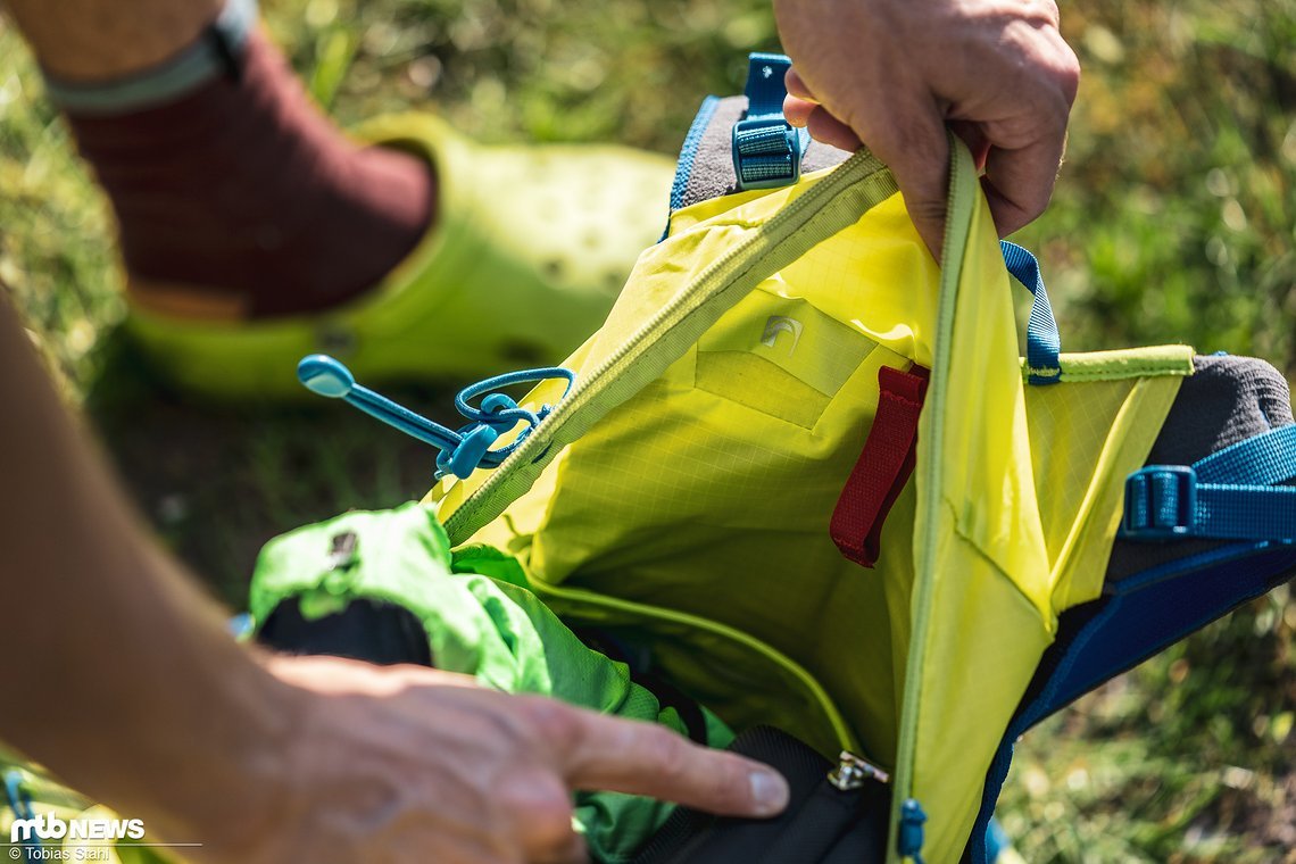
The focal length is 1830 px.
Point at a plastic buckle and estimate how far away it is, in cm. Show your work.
Position in the image: (1160, 503)
Edge pixels: (1127, 538), (1193, 470)
Apparent span = sqrt((1193 - 1127)^2 + (538 - 470)^2) = 95 px
Actual span ≈ 3.1 cm
Distance from the camera = focal length * actual span / apparent span = 1830 * 3.1 / 95 = 59.7 cm
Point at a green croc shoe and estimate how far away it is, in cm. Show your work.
Position in the image: (457, 277)
Edge pixels: (174, 382), (667, 188)
Apparent span = sqrt((667 - 174)^2 + (382 - 188)^2) = 530 px
Actual span ≈ 28.5 cm
Distance from the camera = focal length * actual span / apparent span = 1830 * 28.5 / 530 = 98.4 cm
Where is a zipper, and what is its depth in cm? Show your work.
Position in the image: (679, 306)
Edge pixels: (446, 520), (873, 158)
Apparent span = sqrt((873 - 446)^2 + (520 - 158)^2) = 560 px
Actual span ≈ 18.8 cm
Distance from the camera = focal length * actual span / apparent span = 1830 * 18.8 / 560 = 61.4 cm
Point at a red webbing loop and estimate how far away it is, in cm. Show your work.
Position in the image: (881, 465)
Edge pixels: (850, 558), (915, 364)
Apparent span = sqrt((915 - 850)^2 + (558 - 364)^2) = 205 px
Actual span ≈ 7.2 cm
Distance from the camera = focal length * actual span / apparent span = 1830 * 7.2 / 205 = 64.3 cm
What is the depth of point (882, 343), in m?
0.657
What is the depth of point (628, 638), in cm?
70.6
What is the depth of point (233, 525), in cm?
98.6
